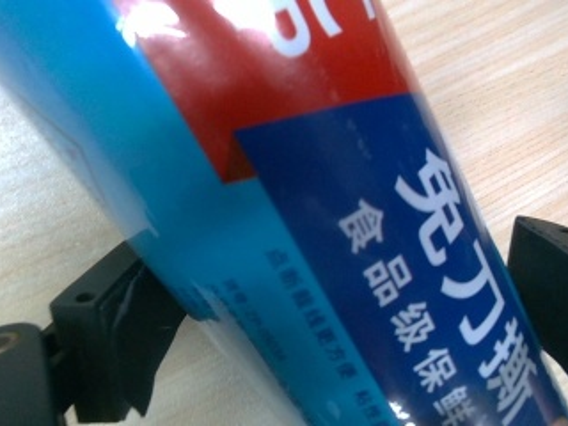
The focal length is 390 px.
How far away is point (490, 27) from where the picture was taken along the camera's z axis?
0.123 m

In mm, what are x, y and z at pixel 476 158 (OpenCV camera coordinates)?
(66, -19, 127)

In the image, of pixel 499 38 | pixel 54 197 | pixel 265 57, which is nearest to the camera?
pixel 265 57

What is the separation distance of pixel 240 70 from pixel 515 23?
125mm

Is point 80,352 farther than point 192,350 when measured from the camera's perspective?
No

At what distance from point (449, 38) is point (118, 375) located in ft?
0.414

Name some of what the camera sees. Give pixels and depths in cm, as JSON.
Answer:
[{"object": "tube", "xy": [361, 222], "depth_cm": 5.1}]

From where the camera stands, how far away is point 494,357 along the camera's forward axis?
2.35 inches

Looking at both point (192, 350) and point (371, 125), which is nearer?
point (371, 125)

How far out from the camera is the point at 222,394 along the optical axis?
0.110 m

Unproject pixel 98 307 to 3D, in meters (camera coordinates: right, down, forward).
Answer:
(-0.029, 0.015, 0.063)

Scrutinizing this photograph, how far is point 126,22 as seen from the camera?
46 mm

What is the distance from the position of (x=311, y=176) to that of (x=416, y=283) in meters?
0.022

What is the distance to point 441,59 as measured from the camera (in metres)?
0.118

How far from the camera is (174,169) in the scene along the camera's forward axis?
0.051m

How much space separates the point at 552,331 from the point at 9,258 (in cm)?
12.0

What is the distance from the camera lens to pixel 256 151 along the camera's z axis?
49 millimetres

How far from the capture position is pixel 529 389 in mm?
63
